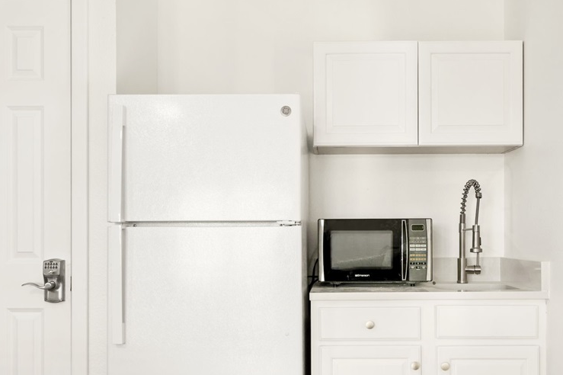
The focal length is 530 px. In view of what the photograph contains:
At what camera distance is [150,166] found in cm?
203

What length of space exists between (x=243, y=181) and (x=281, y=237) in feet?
0.82

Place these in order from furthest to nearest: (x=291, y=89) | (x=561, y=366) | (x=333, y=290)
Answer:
(x=291, y=89)
(x=333, y=290)
(x=561, y=366)

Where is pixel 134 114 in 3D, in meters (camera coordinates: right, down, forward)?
(-0.53, -0.26, 2.05)

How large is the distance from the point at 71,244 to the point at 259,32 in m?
1.37

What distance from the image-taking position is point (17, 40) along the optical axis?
235 centimetres

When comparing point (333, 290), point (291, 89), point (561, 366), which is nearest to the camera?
point (561, 366)

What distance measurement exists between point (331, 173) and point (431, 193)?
517 millimetres

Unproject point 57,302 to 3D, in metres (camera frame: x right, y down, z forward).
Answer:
(-0.90, 0.47, 2.24)

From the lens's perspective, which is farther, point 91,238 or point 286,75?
point 286,75

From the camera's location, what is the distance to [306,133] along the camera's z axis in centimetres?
245

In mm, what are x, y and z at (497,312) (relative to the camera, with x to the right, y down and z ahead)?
(858, 496, 2008)

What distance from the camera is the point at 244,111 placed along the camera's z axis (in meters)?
2.01

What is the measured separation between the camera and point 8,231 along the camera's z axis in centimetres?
229

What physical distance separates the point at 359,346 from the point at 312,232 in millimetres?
732

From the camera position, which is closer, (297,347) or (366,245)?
(297,347)

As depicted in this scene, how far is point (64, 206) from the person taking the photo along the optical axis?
2.27 meters

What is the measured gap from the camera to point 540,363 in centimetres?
197

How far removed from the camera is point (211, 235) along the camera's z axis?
1984mm

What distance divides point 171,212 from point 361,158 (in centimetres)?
107

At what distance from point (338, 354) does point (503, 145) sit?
1.19 m

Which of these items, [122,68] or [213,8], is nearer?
[122,68]

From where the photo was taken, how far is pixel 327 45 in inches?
94.4
